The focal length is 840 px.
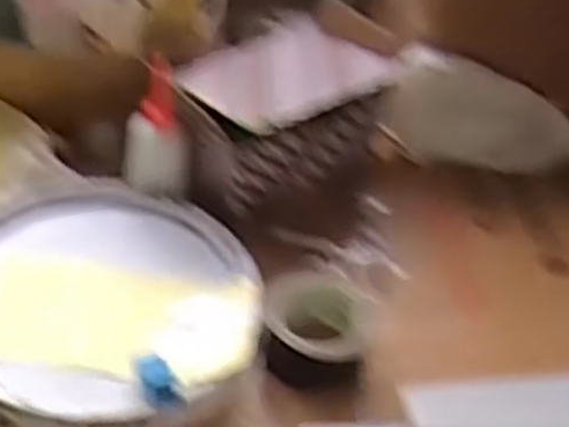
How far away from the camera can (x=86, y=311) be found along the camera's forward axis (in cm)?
74.8

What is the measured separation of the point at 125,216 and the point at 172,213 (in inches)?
2.02

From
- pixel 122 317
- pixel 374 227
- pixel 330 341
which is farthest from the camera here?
pixel 374 227

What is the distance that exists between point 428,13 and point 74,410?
645mm

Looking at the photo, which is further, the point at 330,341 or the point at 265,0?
the point at 265,0

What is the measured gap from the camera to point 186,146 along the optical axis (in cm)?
90.5

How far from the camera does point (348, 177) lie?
3.364 ft

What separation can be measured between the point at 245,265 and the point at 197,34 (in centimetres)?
31.0

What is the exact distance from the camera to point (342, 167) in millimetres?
1024

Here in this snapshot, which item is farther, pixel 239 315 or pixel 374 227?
pixel 374 227

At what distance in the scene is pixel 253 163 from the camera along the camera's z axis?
908mm

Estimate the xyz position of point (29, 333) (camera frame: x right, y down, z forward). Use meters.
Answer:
(-0.225, 0.106, 0.729)

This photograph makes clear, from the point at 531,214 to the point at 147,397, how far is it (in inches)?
22.81

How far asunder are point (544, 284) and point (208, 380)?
42.2cm

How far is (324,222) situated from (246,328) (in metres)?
0.316

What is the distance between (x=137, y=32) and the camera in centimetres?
96.9

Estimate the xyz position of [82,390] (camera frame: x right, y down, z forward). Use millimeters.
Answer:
(-167, 147, 688)

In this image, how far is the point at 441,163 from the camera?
3.599 ft

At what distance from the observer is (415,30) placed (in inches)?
42.17

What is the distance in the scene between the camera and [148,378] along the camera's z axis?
0.681 metres

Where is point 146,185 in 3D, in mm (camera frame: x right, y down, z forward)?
(-152, -30, 913)

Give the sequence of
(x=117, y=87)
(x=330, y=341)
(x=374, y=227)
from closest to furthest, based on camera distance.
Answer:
(x=330, y=341) → (x=117, y=87) → (x=374, y=227)

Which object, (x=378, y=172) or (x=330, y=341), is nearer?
(x=330, y=341)
